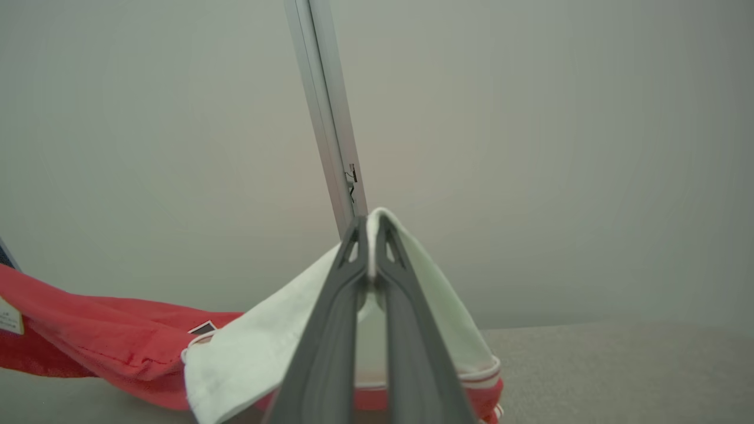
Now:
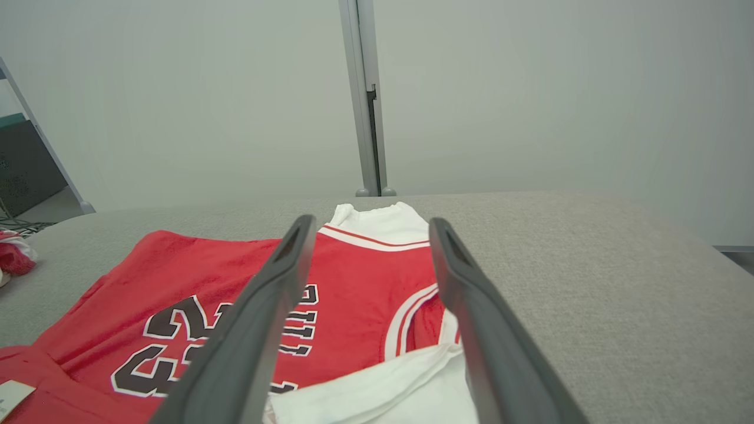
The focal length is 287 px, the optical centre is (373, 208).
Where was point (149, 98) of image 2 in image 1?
[90, 190]
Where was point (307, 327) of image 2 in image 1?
out of view
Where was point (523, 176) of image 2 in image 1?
[548, 271]
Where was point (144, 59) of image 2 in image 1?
[81, 149]
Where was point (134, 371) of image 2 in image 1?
out of view
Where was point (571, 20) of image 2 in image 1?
[595, 82]
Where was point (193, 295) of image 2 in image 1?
out of view
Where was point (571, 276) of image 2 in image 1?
out of view
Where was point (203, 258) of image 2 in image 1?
out of view
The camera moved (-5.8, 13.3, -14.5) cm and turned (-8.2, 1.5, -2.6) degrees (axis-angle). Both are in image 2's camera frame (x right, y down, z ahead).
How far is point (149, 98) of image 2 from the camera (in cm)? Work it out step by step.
Match in image 1: (90, 190)
Lens distortion: too large to triangulate
Depth by eye ≈ 72.6 cm
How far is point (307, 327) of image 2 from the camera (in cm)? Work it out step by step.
Match in image 1: out of view, so can't triangulate
Depth by eye ≈ 24.3 cm
